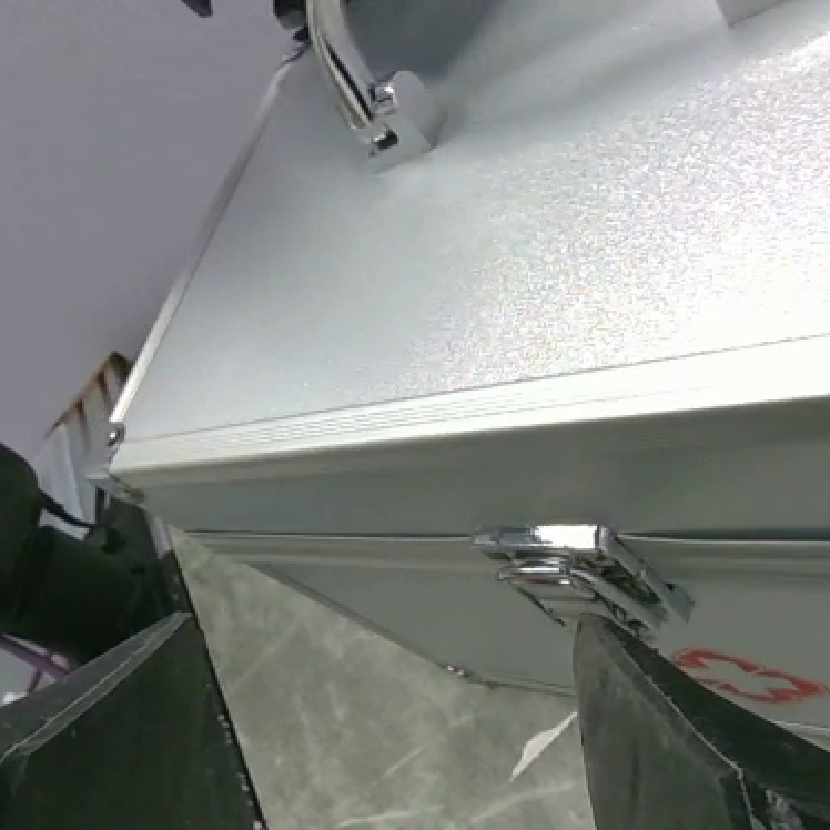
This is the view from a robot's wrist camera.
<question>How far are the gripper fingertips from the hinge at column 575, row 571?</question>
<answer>roughly 34 millimetres</answer>
